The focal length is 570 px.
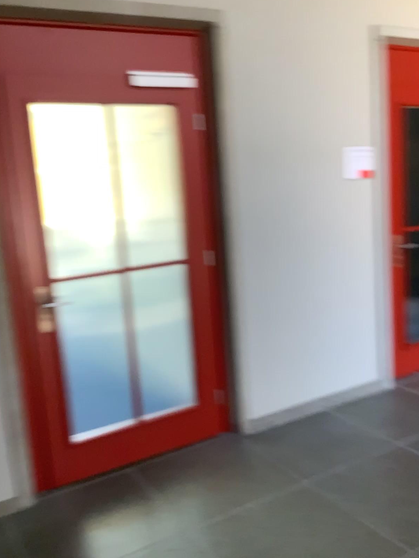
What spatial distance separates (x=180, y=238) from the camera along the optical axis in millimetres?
3229

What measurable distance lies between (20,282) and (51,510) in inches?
44.4

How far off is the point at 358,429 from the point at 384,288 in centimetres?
106

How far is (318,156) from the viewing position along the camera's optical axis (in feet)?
11.7

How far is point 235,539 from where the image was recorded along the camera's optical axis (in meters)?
2.49

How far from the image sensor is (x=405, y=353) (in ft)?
13.8

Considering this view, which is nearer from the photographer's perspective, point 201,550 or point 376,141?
point 201,550

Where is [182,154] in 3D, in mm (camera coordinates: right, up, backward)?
(-151, 700, -3165)

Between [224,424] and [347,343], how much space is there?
3.39ft

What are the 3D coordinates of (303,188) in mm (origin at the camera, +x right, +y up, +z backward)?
(587, 567, -3522)

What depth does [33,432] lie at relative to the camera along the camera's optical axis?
2.92 meters

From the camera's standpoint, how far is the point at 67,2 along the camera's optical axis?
2.66 metres

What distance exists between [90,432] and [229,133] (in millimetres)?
1836

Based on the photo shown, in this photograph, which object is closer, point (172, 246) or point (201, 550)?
point (201, 550)

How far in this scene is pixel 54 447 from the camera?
118 inches

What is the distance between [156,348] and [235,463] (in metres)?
0.77

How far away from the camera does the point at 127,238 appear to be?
307 cm

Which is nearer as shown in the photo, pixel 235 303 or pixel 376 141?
pixel 235 303

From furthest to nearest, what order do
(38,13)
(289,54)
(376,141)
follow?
(376,141) → (289,54) → (38,13)

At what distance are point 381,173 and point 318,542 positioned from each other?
2.42 m

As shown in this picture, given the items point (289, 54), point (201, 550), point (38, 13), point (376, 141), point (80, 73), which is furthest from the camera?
point (376, 141)

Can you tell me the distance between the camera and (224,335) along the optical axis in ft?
11.2

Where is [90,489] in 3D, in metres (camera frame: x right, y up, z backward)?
(-0.62, -1.09, -2.97)
